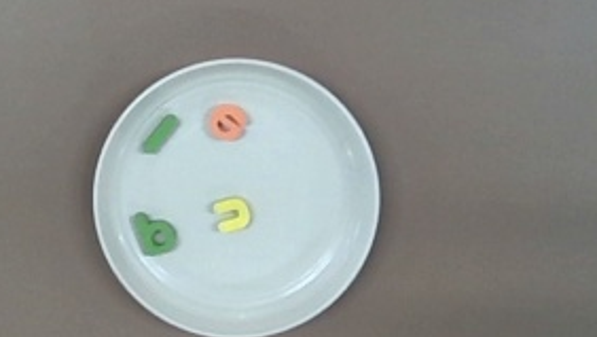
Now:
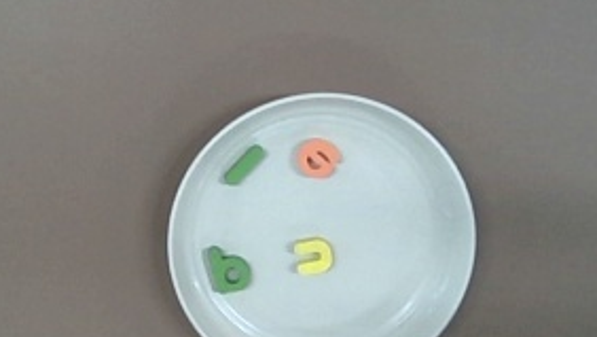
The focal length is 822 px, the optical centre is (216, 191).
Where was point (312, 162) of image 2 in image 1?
[222, 125]
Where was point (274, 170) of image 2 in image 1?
[188, 136]
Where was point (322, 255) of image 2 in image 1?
[240, 212]
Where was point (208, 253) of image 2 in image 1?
[135, 219]
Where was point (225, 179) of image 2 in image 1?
[144, 148]
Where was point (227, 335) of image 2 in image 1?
[159, 295]
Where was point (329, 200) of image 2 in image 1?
[242, 160]
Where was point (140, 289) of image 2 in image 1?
[76, 258]
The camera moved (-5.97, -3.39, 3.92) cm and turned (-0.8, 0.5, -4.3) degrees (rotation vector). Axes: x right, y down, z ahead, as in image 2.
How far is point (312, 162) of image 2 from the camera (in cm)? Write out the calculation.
Same point in image 1: (222, 125)
Lens distortion: small
Corrected for the turn = (222, 125) rotated by (0.8, -0.5, 4.3) degrees = (220, 114)
Shift in x = 220 - 312 = -92 px
Pixels from centre = 220 - 216 = 4 px
Depth = (focal length · move right - pixels from centre · move ahead) / shift = (822 · (-5.97) - 4 · 3.92) / (-92) = (-4907.34 - 15.68) / (-92) = -4923.02 / (-92) = 53.5 cm
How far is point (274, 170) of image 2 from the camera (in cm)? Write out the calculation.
Same point in image 1: (188, 136)
Lens distortion: small
Corrected for the turn = (188, 136) rotated by (0.8, -0.5, 4.3) degrees = (185, 122)
Shift in x = 185 - 274 = -89 px
Pixels from centre = 185 - 216 = -31 px
Depth = (focal length · move right - pixels from centre · move ahead) / shift = (822 · (-5.97) - (-31) · 3.92) / (-89) = (-4907.34 - (-121.52)) / (-89) = -4785.82 / (-89) = 53.8 cm
